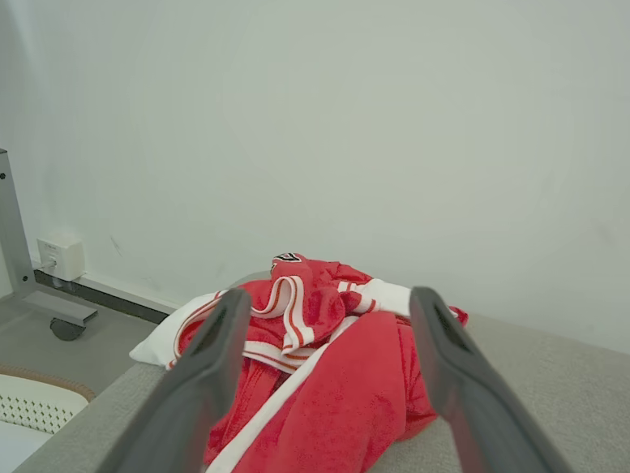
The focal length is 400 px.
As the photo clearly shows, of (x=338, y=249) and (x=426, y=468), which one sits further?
(x=338, y=249)

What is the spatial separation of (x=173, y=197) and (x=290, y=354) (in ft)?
1.830

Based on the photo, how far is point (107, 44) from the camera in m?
0.679

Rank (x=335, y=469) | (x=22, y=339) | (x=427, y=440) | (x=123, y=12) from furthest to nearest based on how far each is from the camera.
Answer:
(x=22, y=339), (x=123, y=12), (x=427, y=440), (x=335, y=469)

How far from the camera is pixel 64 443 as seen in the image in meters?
0.247

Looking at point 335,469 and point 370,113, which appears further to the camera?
point 370,113

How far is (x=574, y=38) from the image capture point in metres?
0.481

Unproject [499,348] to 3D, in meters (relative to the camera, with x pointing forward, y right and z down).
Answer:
(0.358, 0.165, 0.101)

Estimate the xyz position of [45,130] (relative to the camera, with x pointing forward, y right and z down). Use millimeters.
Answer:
(795, -540, -212)

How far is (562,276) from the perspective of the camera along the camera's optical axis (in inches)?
23.10

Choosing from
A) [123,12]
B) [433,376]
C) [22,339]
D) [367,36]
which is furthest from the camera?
[22,339]

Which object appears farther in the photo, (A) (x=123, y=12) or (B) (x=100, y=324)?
(B) (x=100, y=324)

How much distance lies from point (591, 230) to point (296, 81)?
0.473 metres

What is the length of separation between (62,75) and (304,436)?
0.802 metres

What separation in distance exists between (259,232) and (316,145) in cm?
19.3

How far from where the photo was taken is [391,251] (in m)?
0.658

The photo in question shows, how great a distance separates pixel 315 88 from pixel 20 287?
73.2 centimetres

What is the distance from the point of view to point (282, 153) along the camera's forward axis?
655 millimetres

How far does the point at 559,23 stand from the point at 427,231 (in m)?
0.317

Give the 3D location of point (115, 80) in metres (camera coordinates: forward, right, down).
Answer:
(0.701, -0.350, -0.273)

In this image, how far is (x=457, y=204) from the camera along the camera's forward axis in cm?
59.7

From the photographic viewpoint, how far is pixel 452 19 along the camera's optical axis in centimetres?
51.4

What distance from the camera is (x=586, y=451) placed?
0.259 m
